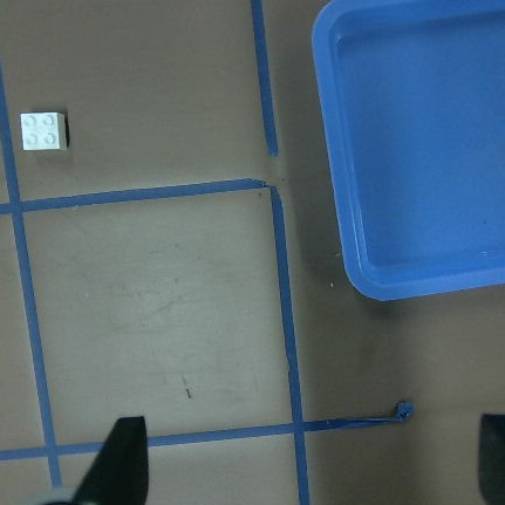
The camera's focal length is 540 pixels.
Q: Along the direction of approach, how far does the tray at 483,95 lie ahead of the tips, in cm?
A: 35.5 cm
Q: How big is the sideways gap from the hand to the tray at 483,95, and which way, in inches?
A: 6.9 in right
